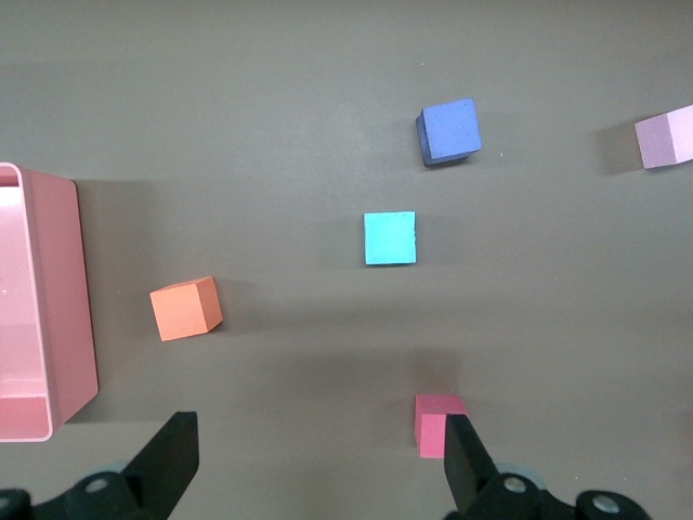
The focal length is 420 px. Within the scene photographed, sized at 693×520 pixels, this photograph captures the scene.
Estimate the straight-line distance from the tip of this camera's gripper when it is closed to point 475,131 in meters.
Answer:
0.407

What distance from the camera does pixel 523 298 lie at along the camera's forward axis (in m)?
0.560

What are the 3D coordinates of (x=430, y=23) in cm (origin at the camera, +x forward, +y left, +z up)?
(52.4, -10.1, 30.3)

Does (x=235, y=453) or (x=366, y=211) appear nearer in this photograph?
(x=366, y=211)

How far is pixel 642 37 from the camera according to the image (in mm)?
520

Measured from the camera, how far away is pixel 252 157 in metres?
0.547

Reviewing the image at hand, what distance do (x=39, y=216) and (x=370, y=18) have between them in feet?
1.512

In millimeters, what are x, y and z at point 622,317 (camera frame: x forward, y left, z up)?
(559, -366, -72)

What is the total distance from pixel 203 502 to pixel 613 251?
2.200ft

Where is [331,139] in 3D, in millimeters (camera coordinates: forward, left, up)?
(542, 23, 162)

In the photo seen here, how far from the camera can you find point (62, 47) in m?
0.537

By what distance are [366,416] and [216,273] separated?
28.6 centimetres

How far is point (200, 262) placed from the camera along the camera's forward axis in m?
0.565

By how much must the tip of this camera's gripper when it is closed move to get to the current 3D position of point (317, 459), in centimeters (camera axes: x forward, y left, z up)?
(42.9, 3.5, -21.5)

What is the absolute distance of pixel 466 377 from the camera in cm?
57.4

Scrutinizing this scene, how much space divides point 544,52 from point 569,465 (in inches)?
21.90

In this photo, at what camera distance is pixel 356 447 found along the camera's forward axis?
0.590 m

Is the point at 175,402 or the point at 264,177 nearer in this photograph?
the point at 264,177

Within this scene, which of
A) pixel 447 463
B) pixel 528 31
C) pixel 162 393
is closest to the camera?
pixel 447 463

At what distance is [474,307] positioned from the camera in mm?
563

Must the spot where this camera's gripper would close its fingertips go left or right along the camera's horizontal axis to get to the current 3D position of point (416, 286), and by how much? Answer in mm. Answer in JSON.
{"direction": "right", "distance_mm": 99}

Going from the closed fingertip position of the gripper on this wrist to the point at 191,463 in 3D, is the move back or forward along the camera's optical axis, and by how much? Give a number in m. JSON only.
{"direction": "back", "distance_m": 0.021}

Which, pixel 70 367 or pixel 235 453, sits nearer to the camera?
pixel 70 367

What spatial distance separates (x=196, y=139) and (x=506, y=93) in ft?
1.323

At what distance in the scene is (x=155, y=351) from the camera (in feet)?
1.907

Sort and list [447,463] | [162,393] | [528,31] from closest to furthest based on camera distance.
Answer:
1. [447,463]
2. [528,31]
3. [162,393]

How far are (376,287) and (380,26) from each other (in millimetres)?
333
